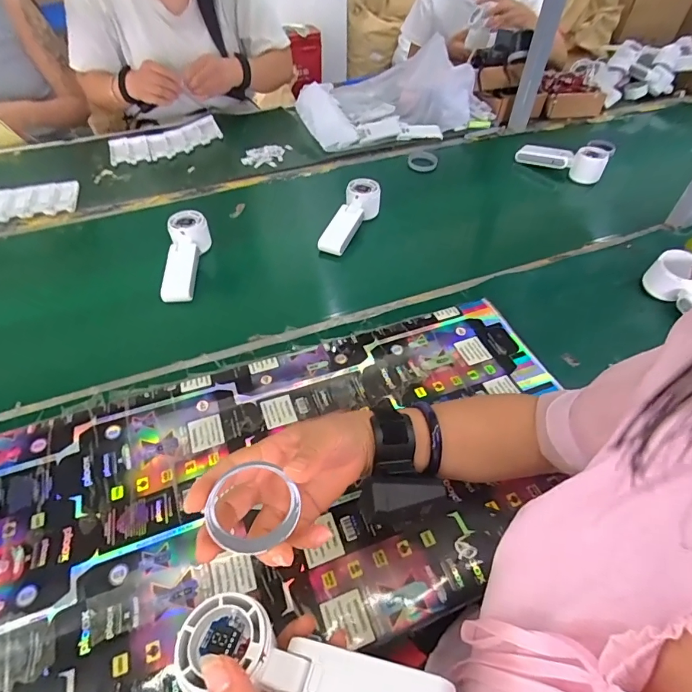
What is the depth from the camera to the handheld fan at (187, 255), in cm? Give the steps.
Edge pixels: (191, 210), (182, 302)
True size across the view ≈ 14.2 cm
Apparent size = √((191 - 182)² + (302 - 210)²) = 92 px
Focal length ≈ 420 px
Distance from the camera = focal length · true size / apparent size = 420 · 14.2 / 92 = 64.8 cm
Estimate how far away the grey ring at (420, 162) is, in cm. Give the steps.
Edge pixels: (407, 161), (438, 161)
True size across the view ≈ 6.5 cm
Apparent size = 438 - 407 = 31 px
Distance from the camera = focal length · true size / apparent size = 420 · 6.5 / 31 = 88.1 cm
